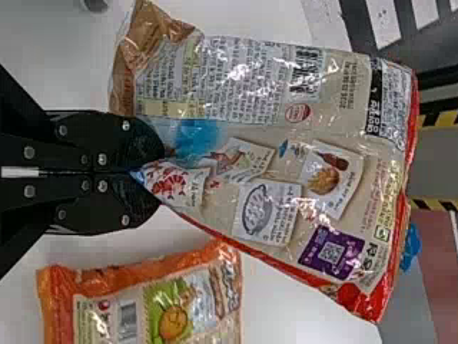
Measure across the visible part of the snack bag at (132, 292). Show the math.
Real size ~ 21.7 cm
Edge pixels: (39, 292), (241, 292)
Size in the image = 241 - 39 = 202 px
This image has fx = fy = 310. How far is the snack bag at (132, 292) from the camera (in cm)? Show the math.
Depth = focal length * real size / size in the image = 310 * 21.7 / 202 = 33.3 cm
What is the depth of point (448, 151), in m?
1.95
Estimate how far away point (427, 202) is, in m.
2.19
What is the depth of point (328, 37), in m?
1.77
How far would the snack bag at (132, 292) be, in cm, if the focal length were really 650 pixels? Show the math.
Depth = focal length * real size / size in the image = 650 * 21.7 / 202 = 69.8 cm
